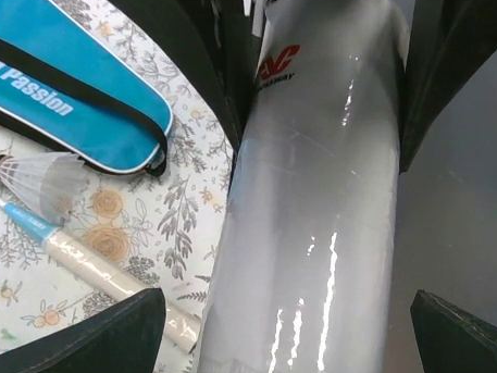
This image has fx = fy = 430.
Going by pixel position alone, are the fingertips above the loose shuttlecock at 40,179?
No.
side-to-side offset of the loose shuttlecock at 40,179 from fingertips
Looks like 20.4 cm to the left.
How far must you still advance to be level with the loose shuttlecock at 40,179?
Close to 17.9 cm.
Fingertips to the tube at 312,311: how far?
Distance is 3.0 cm.
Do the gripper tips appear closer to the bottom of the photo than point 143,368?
No.
